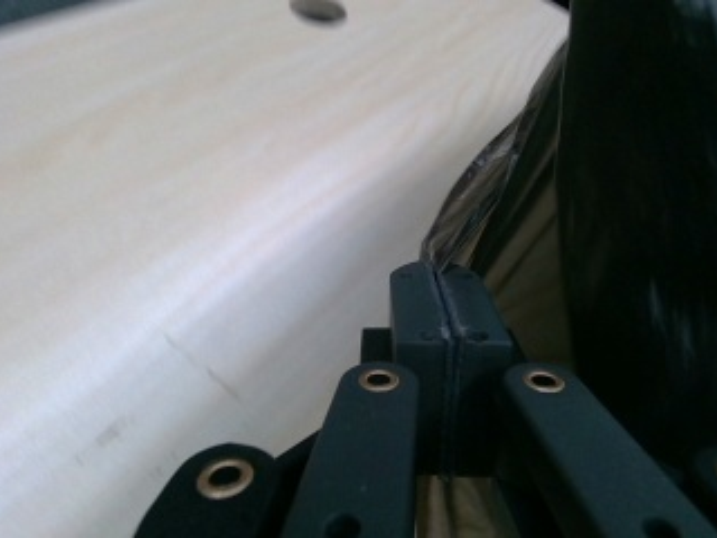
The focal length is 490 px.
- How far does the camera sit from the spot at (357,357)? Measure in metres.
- The depth is 0.240 metres.
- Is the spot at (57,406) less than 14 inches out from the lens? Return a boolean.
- True
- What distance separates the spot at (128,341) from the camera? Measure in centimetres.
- Its depth is about 22.4 centimetres.
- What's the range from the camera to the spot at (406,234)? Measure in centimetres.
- I'd estimate 29.1 centimetres.
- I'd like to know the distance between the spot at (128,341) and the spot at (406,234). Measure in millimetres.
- roughly 158 millimetres
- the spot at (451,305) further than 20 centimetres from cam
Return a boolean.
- False
